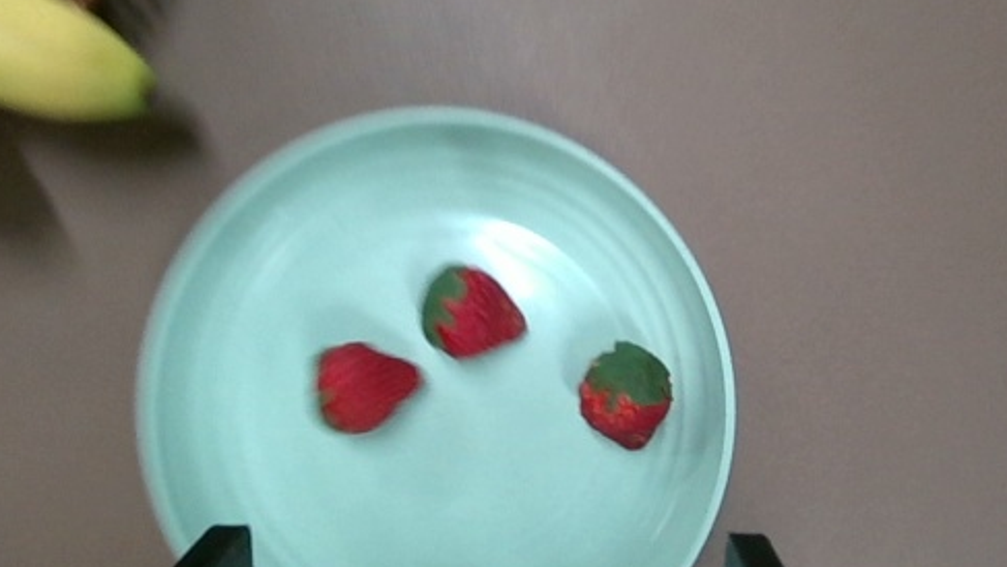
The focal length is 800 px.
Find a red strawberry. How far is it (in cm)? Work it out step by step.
Location: (364, 383)
Edge pixels: (323, 415), (388, 354)
Apparent size = sqrt((388 - 323)**2 + (415 - 354)**2) = 89 px
Physical size ~ 2.9 cm
Distance from the camera = focal length * physical size / apparent size = 800 * 2.9 / 89 = 26.1 cm
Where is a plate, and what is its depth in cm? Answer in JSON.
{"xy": [458, 555], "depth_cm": 28.3}
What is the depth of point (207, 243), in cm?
27.2
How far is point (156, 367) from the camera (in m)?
0.270
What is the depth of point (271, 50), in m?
0.300
